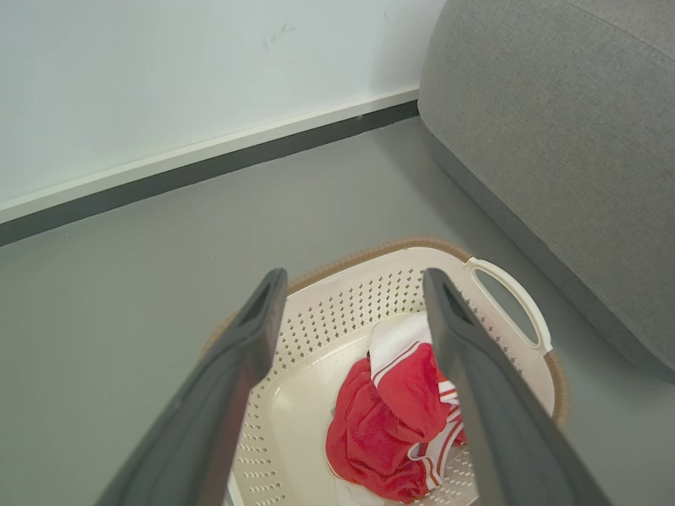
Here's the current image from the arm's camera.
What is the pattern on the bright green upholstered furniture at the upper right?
The upholstered furniture at the upper right is plain grey, not bright green.

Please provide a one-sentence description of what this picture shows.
Two grey gripper fingers extend over a cream-coloured perforated basket holding a red and white cloth item, with a grey upholstered piece of furniture and a pale wall nearby.

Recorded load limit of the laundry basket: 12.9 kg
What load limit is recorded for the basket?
12.9 kg

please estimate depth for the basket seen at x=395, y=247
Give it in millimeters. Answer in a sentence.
The distance from the camera to the basket seen at x=395, y=247 is 364 millimeters.

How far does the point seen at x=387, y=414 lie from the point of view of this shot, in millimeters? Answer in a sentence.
The range from the camera to the point seen at x=387, y=414 is 352 millimeters.

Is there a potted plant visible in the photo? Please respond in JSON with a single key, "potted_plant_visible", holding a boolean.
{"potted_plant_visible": false}

